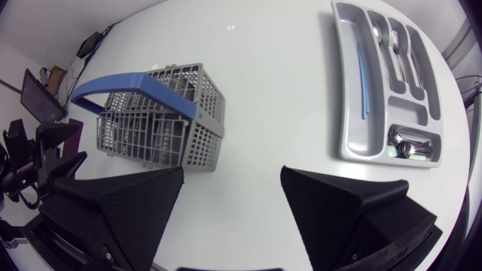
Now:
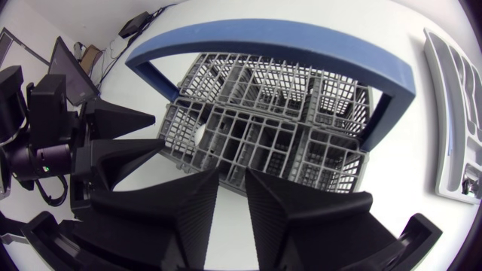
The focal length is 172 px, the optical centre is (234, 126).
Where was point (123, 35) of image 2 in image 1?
[81, 56]
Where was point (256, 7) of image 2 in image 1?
[175, 19]
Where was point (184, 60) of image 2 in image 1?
hidden
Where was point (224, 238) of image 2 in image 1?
hidden
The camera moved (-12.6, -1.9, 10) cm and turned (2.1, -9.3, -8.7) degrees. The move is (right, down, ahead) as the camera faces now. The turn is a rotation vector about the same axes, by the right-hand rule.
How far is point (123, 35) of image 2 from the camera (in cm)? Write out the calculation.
Match in image 1: (81, 56)
Lens distortion: too large to triangulate
Estimated depth ≈ 77.2 cm
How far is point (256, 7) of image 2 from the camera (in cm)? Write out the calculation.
Match in image 1: (175, 19)
Lens distortion: too large to triangulate
Estimated depth ≈ 40.7 cm
